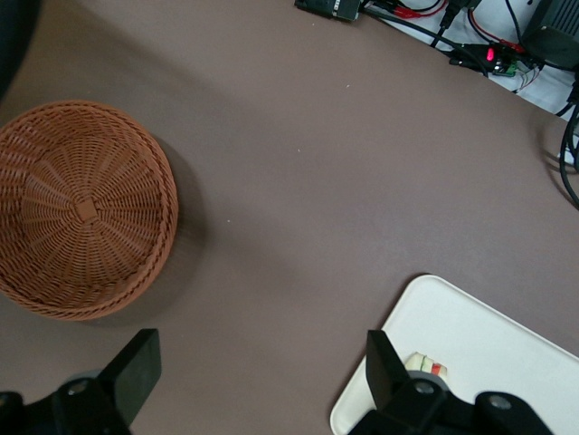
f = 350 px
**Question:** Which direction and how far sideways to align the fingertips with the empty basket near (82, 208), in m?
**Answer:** It comes to 0.286 m left.

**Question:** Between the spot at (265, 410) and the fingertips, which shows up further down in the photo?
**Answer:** In the photo, the spot at (265, 410) appears further down.

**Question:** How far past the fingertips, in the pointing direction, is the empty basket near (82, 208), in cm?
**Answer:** About 34.5 cm, forward only.

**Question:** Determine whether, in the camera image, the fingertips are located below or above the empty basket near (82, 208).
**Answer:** The fingertips appear below the empty basket near (82, 208) in the camera image.

